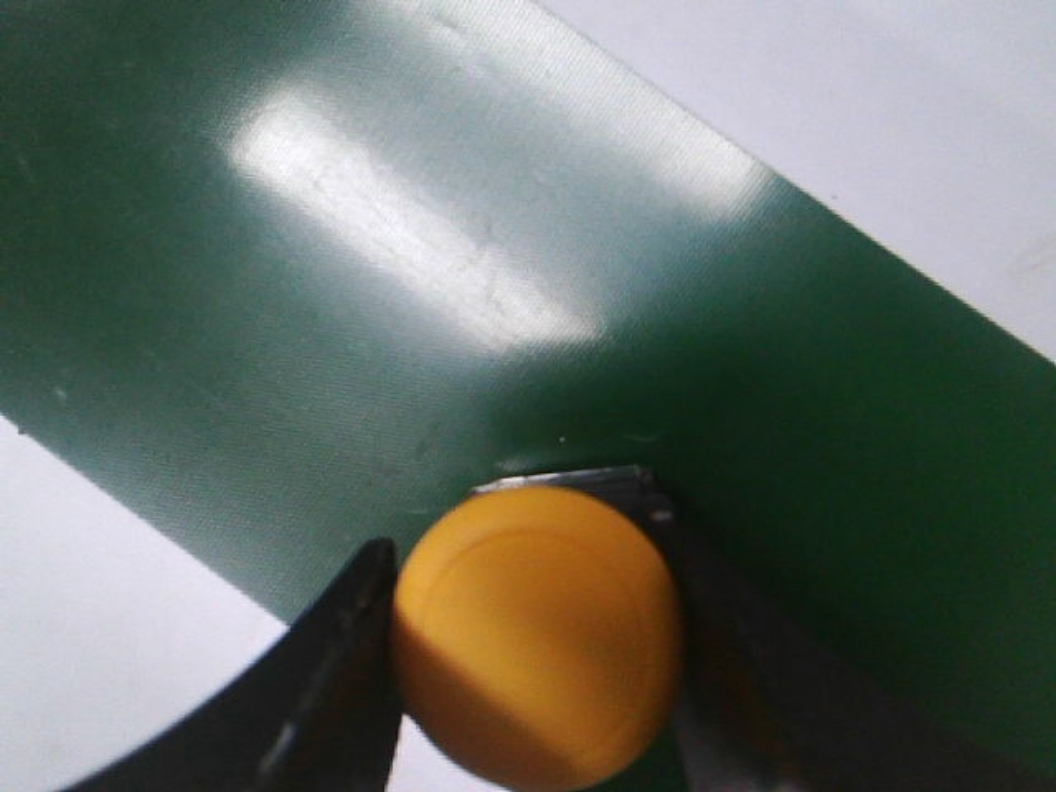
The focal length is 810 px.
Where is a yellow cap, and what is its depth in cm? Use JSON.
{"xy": [535, 634], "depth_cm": 9.4}
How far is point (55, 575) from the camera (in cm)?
26.4
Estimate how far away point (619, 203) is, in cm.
17.7
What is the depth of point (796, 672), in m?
0.077
